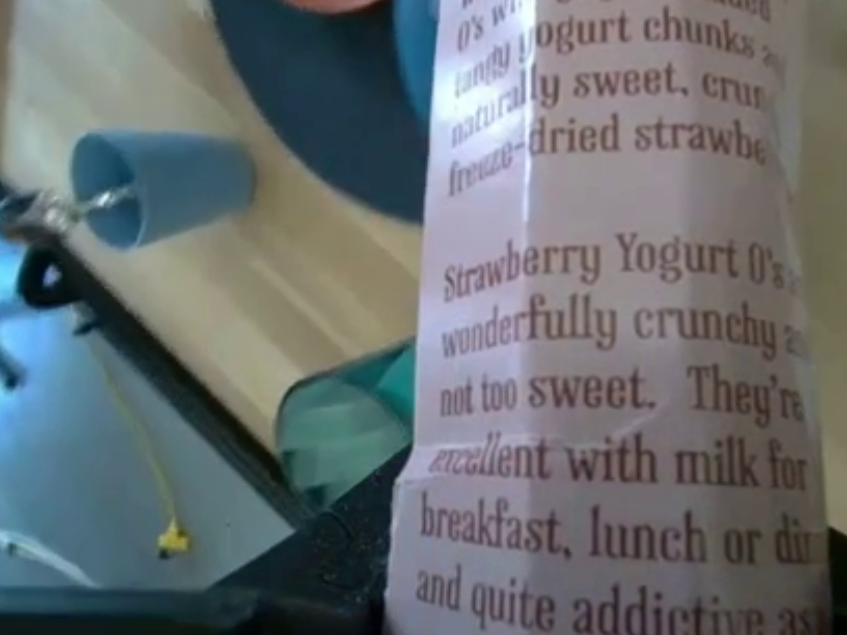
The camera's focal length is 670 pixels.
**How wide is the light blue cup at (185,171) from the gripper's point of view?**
7.0 centimetres

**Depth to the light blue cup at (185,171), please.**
44.3 centimetres

